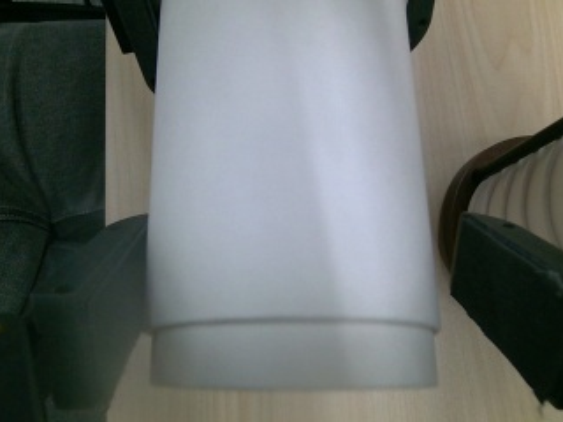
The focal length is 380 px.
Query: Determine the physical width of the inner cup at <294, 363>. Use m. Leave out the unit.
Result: 0.014
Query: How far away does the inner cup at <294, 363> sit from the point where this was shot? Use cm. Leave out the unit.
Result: 7.8
